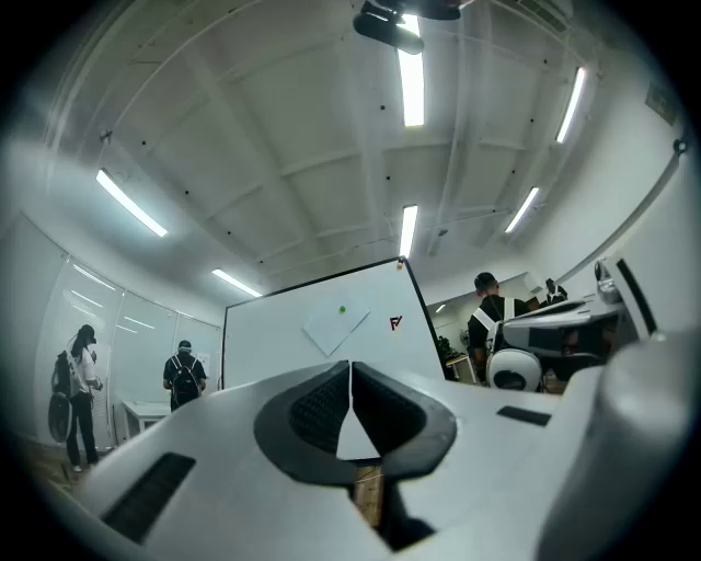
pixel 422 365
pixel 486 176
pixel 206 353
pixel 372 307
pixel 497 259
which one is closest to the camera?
pixel 422 365

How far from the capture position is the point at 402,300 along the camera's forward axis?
76.4 centimetres

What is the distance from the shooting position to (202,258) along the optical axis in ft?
9.72

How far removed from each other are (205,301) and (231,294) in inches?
33.85

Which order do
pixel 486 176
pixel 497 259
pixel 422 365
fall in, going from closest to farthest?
pixel 422 365 → pixel 486 176 → pixel 497 259

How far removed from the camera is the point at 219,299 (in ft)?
12.83

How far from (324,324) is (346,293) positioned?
19.6 cm

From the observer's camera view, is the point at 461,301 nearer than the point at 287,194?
No

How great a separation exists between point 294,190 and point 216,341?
375.4cm

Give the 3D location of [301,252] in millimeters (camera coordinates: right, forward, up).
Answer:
(-1169, 3878, 663)

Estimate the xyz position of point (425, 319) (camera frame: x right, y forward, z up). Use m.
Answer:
(0.342, 0.700, -0.179)

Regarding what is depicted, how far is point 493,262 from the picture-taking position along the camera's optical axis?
396.3cm

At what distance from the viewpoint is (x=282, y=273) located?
4.28m

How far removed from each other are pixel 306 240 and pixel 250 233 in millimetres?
1197

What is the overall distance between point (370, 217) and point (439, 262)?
2.65 metres

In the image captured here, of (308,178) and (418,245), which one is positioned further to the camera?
(418,245)

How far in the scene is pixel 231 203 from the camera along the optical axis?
2376 mm

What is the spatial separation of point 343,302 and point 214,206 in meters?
3.13

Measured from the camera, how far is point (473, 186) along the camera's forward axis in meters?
2.44

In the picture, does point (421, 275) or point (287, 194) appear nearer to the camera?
point (287, 194)

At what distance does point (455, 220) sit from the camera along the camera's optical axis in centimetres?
321.3

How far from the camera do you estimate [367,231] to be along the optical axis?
3.66m

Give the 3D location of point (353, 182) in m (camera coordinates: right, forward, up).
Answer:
(0.053, 2.563, 1.655)
